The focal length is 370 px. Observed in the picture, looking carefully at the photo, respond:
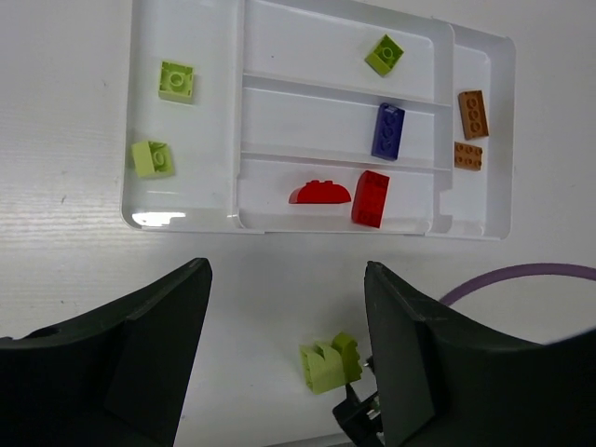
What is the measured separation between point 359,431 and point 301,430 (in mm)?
140

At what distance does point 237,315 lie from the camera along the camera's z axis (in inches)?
15.77

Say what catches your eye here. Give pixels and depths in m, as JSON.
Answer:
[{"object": "blue brick", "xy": [388, 130], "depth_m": 0.450}, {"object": "white tray", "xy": [307, 37], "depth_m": 0.424}]

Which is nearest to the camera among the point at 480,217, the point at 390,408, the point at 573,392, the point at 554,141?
the point at 573,392

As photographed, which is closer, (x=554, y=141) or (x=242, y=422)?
(x=242, y=422)

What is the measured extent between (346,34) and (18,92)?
353 mm

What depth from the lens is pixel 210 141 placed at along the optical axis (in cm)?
39.1

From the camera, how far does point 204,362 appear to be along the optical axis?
1.276 feet

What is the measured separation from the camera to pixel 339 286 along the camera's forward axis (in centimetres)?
43.8

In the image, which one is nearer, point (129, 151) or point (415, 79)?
point (129, 151)

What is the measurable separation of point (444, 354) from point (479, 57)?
0.559 m

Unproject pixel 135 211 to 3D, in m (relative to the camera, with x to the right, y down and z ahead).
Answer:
(-0.164, -0.015, 0.367)

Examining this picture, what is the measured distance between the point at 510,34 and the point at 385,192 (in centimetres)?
32.9

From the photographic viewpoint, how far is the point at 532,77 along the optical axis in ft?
1.768

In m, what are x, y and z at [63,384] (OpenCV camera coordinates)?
(-0.038, 0.025, 0.058)

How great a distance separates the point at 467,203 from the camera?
0.496m

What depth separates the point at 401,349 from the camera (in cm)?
9.3

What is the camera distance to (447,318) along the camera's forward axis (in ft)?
0.284
